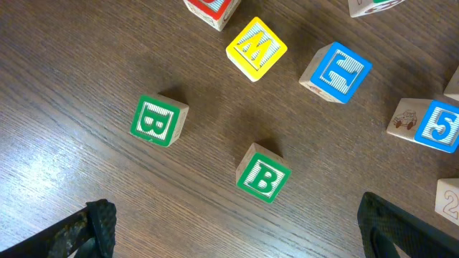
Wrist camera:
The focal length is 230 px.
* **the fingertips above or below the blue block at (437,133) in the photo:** below
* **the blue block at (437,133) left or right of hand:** right
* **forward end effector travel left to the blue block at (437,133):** 0.07 metres
